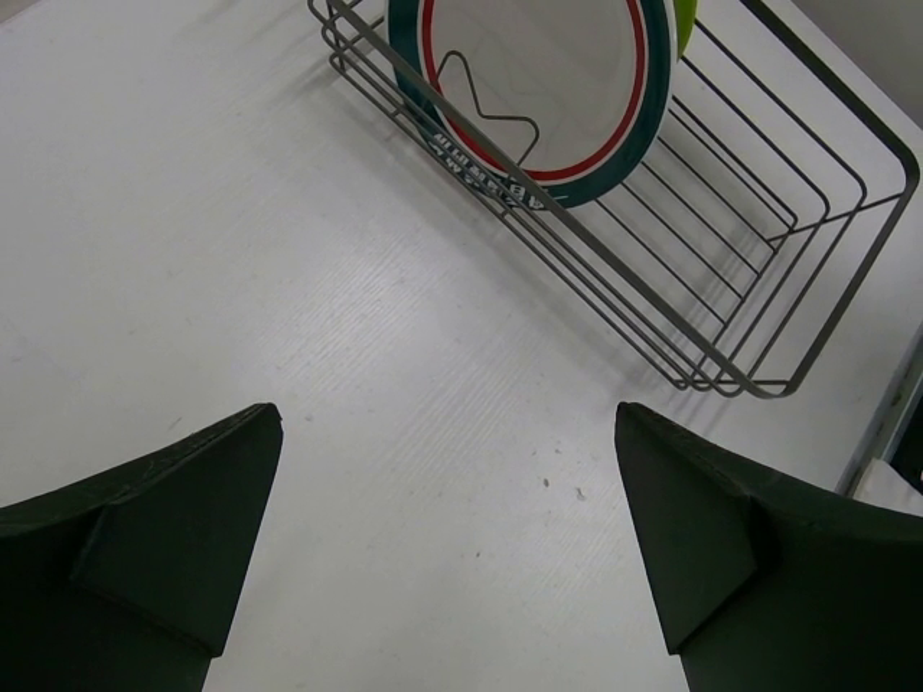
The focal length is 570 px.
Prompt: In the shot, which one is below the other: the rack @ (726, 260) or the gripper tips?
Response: the gripper tips

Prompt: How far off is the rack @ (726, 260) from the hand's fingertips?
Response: ~41.6 cm

